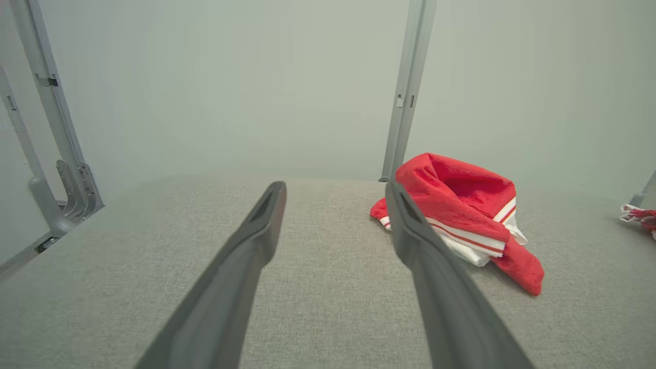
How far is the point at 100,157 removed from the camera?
0.783 m

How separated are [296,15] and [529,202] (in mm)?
674

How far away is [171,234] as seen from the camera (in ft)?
1.042

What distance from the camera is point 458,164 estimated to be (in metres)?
0.349

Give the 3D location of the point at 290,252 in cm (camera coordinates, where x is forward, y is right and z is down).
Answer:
(29.7, -4.4, 9.1)

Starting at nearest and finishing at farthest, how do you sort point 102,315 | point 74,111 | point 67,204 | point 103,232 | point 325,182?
point 102,315 < point 103,232 < point 325,182 < point 74,111 < point 67,204

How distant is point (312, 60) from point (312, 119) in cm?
16.1

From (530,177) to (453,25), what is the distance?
57.6 centimetres

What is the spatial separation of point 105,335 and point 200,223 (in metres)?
0.156

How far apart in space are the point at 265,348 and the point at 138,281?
158 mm

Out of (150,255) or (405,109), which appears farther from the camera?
(405,109)

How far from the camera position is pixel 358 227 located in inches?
13.67

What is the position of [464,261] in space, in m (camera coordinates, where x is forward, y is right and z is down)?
(0.295, 0.163, 0.103)

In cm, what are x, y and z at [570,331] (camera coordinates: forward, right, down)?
(22.6, 23.4, 15.1)

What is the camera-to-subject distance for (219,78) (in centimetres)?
69.3

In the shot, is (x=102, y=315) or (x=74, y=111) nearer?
(x=102, y=315)

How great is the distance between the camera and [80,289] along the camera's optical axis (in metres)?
0.242

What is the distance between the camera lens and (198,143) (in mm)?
772

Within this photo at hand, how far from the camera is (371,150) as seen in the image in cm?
79.3

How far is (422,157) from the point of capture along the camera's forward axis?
34.2 cm

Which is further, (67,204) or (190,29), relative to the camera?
(67,204)

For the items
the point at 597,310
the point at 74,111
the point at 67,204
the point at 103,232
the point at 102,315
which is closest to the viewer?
the point at 102,315

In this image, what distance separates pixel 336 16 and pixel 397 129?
35.5 centimetres
